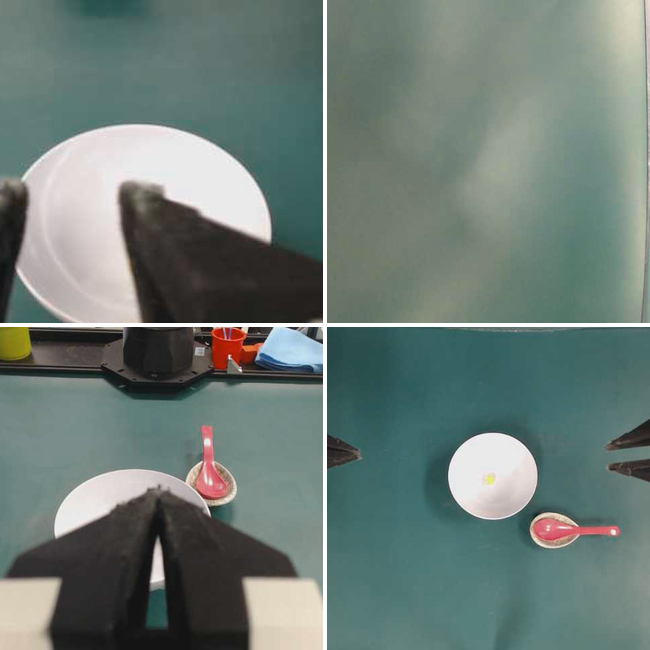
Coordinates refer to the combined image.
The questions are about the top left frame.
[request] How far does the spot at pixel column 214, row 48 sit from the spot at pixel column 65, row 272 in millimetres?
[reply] 269
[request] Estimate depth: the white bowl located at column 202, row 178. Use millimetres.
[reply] 446
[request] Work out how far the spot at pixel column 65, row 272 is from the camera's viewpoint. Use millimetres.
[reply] 428
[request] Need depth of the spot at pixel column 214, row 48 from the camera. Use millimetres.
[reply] 612
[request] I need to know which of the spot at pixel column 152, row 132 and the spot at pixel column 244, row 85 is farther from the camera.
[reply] spot at pixel column 244, row 85
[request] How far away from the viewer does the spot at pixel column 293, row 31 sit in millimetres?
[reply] 632
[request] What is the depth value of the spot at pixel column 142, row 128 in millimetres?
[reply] 449
